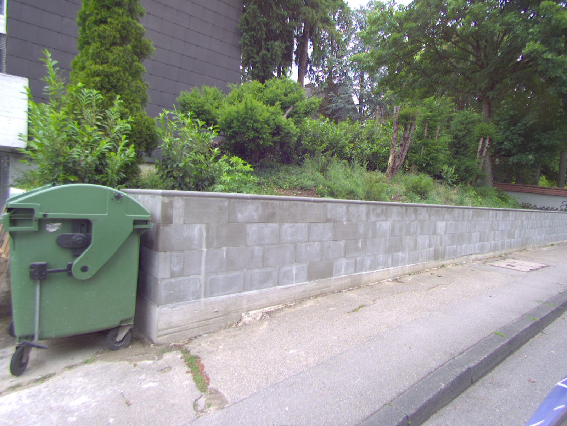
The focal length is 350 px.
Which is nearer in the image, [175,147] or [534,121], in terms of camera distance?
[175,147]

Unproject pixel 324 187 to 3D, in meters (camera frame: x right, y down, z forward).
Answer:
(0.83, -0.49, 7.09)

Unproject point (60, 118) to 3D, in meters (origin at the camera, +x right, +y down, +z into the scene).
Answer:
(-2.77, -1.12, 4.37)

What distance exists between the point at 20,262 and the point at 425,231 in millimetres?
6038

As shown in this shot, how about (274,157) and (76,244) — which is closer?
(76,244)

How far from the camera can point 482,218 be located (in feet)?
27.1

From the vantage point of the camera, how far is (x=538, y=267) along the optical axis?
7.57 m

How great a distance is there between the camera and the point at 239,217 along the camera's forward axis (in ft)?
12.7

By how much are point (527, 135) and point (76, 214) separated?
1964cm

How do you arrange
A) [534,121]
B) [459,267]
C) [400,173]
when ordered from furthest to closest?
[534,121]
[400,173]
[459,267]

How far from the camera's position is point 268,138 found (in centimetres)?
657

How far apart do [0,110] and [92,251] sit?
583 centimetres

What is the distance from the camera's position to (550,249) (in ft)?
34.5

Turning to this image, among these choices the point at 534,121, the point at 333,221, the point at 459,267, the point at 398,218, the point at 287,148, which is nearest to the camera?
the point at 333,221

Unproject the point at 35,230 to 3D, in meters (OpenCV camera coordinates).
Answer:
(-1.88, 0.13, 2.69)

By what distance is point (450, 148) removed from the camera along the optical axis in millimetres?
11732

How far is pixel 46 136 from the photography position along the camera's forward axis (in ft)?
13.5

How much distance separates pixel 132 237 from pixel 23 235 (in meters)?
1.03

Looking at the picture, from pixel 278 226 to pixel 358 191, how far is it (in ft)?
11.4

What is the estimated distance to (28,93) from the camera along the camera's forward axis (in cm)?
408

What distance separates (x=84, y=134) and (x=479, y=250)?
825cm

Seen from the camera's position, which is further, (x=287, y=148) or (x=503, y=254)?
(x=503, y=254)

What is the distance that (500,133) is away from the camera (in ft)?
55.6
